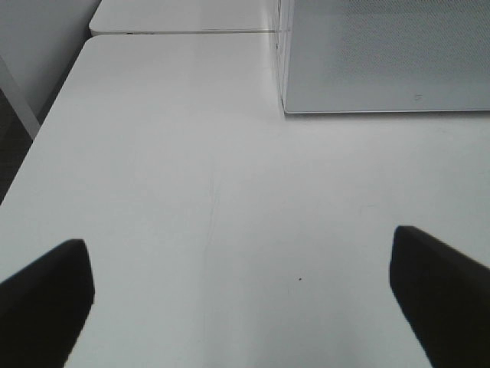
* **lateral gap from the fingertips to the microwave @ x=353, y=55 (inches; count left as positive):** -5.5
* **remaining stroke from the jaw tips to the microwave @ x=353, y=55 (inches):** 14.8
